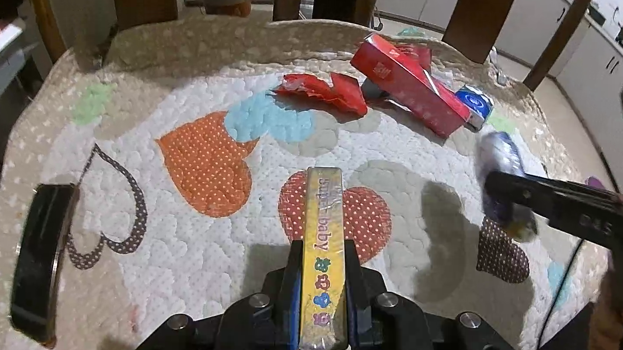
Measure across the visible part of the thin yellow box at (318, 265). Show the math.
Actual size ≈ 1.5 cm
Opposite edges: (302, 265), (344, 265)
Size in pixels = 344 - 302 = 42 px
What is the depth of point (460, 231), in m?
0.217
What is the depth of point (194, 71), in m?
0.287
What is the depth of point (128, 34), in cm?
24.2
